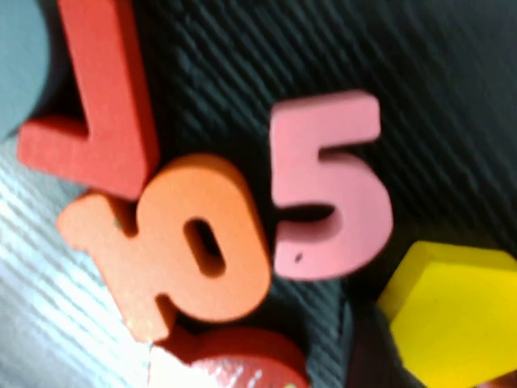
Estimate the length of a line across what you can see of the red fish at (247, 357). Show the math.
Physical size ~ 3.6 cm
Edge pixels: (151, 357), (304, 357)
Size in pixels = 304 - 151 = 153 px
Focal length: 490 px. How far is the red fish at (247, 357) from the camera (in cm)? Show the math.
Depth = focal length * physical size / size in pixels = 490 * 3.6 / 153 = 11.5 cm
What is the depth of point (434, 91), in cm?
10.1
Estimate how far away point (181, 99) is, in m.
0.102
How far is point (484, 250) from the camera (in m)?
0.109
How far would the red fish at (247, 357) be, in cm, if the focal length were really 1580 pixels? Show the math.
Depth = focal length * physical size / size in pixels = 1580 * 3.6 / 153 = 37.2 cm
